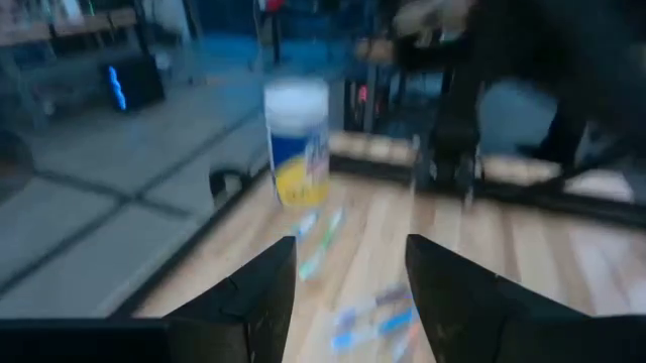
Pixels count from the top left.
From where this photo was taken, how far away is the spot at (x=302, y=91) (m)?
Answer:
0.53 metres
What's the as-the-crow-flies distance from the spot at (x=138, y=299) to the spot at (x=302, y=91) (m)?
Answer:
0.39 metres
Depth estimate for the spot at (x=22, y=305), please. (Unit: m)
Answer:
1.47 metres
